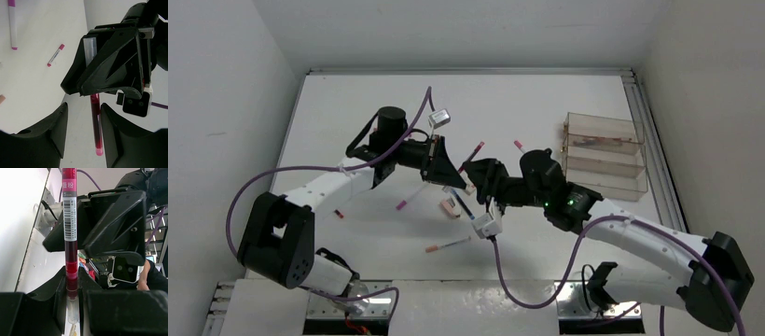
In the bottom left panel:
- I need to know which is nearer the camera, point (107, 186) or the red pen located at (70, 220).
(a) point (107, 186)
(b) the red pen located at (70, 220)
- (b)
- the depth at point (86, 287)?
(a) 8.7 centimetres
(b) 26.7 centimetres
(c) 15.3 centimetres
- (a)
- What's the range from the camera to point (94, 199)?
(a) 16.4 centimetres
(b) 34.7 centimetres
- (a)
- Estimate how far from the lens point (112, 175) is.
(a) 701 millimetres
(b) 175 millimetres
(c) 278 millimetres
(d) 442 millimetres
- (a)
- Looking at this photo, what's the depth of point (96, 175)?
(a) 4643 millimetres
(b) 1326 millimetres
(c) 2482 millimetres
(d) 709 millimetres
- (d)
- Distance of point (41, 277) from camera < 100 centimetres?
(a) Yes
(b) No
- (a)
